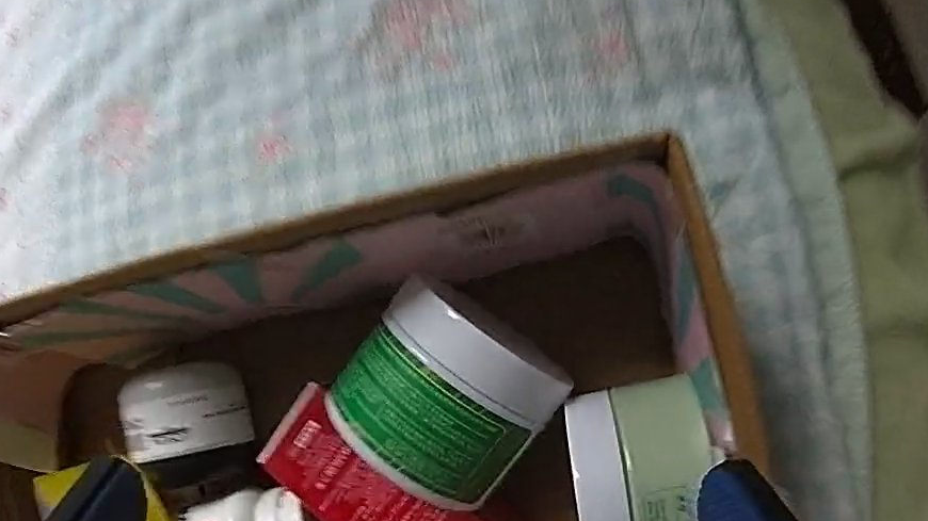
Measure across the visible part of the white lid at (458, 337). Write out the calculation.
Real size ≈ 6.0 cm
Edge pixels: (397, 292), (555, 409)
Size in the image = √((555 − 397)² + (409 − 292)²) = 197 px
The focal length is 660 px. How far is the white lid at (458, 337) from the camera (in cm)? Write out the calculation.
Depth = focal length × real size ÷ size in the image = 660 × 6.0 ÷ 197 = 20.1 cm
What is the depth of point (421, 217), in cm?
17.6
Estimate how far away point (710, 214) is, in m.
0.23
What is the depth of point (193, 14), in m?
0.31
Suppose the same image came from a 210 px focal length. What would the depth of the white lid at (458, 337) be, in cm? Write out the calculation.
Depth = focal length × real size ÷ size in the image = 210 × 6.0 ÷ 197 = 6.4 cm
